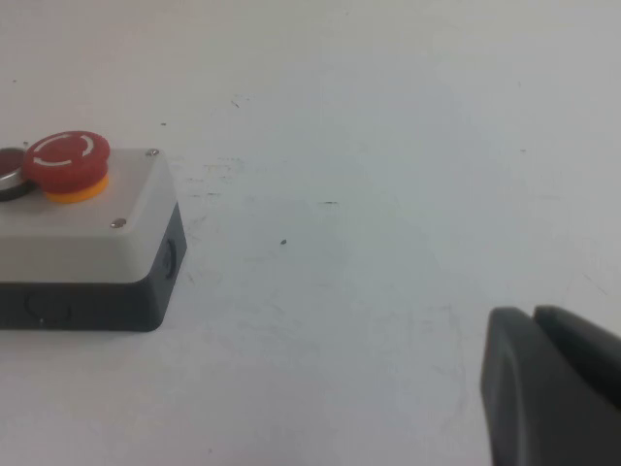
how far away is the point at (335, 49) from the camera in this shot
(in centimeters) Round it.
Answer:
It's roughly 54 cm from the lens.
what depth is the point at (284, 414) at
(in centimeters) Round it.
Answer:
It's about 26 cm away.
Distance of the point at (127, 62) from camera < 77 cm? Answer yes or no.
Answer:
Yes
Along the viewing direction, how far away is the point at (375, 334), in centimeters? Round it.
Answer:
The camera is 29 cm from the point at (375, 334).
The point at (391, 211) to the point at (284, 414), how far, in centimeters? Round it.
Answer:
15 cm
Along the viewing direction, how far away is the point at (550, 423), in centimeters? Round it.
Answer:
The camera is 8 cm from the point at (550, 423).
